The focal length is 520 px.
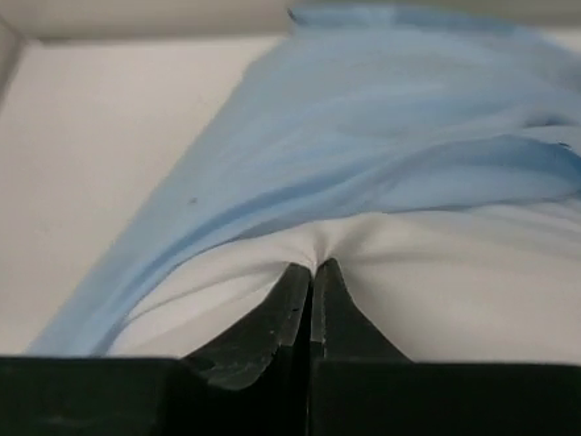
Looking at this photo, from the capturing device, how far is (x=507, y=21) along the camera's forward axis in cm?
58.3

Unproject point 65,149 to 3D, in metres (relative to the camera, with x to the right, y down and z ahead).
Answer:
(-0.294, -0.090, 0.699)

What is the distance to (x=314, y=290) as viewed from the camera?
0.12 metres

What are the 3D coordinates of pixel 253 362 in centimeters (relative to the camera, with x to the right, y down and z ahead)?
(-0.5, 2.1, 7.7)

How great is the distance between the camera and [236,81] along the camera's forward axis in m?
0.66

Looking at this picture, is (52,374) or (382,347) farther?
(382,347)

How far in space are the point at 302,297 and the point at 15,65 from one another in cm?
83.4

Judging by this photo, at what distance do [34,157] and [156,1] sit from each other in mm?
260

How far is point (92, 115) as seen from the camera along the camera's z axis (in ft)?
2.32

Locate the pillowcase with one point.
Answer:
(403, 129)

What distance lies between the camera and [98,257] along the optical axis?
24.42 inches

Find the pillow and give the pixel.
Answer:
[496, 287]

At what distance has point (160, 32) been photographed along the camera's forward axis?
730 mm

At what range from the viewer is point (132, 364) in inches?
1.36

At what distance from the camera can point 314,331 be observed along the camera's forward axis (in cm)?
9.3

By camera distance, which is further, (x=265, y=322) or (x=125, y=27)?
(x=125, y=27)

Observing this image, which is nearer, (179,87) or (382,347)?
(382,347)

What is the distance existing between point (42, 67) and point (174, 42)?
20.9cm

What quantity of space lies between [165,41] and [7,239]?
32.7cm
